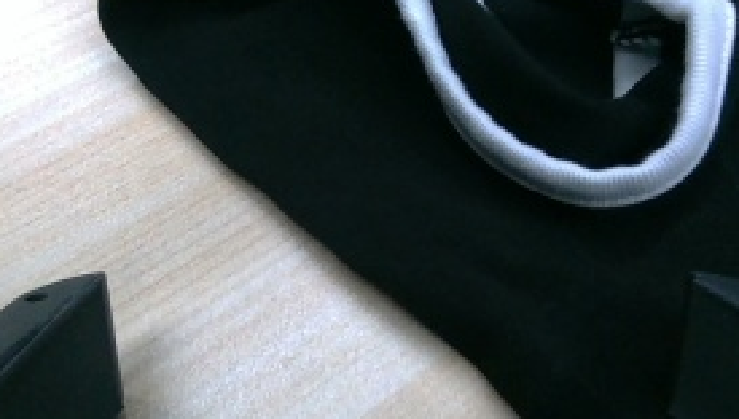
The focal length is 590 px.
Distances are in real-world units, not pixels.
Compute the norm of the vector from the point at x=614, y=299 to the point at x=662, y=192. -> approx. 2.2 centimeters
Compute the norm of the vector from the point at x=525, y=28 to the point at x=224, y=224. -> approx. 7.9 centimeters
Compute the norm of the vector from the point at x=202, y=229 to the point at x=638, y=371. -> approx. 8.3 centimeters
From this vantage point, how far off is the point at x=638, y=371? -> approx. 9.0 centimeters
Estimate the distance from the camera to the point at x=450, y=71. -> approx. 11.2 centimeters
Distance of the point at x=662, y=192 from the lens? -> approx. 10.4 centimeters
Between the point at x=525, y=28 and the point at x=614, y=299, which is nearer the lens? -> the point at x=614, y=299
